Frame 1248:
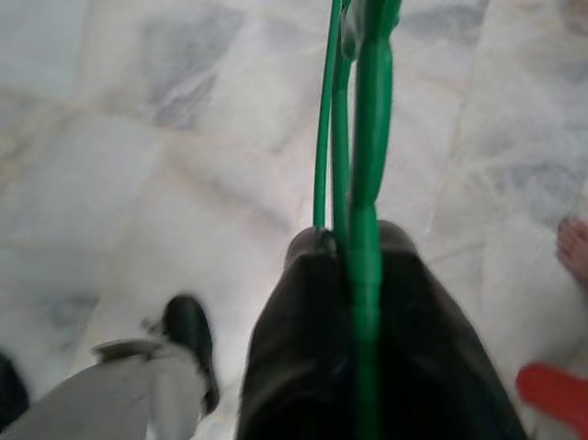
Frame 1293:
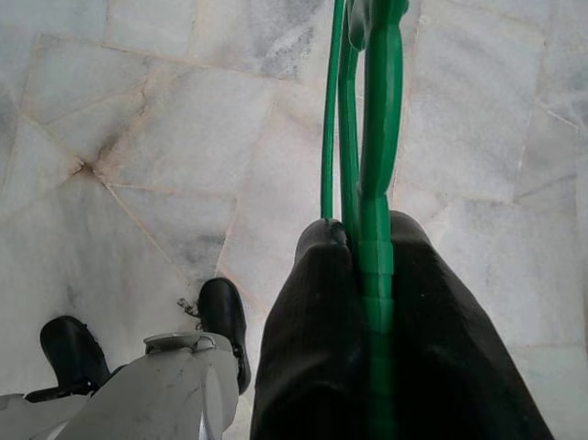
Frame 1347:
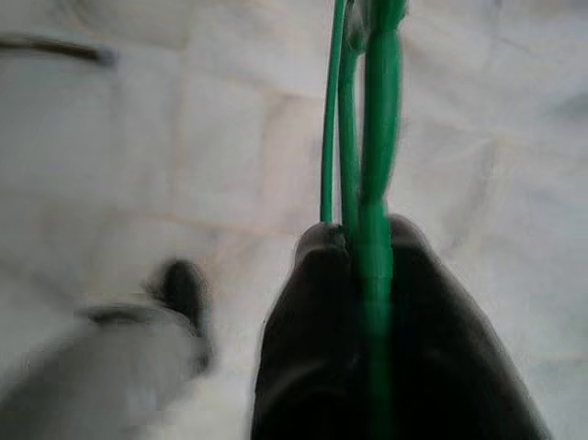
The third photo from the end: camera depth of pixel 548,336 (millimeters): 764
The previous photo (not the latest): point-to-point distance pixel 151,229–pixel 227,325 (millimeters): 207
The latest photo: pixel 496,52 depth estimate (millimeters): 778
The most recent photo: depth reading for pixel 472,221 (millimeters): 698
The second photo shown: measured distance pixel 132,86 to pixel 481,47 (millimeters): 678
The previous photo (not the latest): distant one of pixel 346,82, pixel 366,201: pixel 346,82
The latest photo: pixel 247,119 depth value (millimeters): 634
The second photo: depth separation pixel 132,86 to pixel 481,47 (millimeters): 108
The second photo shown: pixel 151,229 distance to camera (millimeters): 633
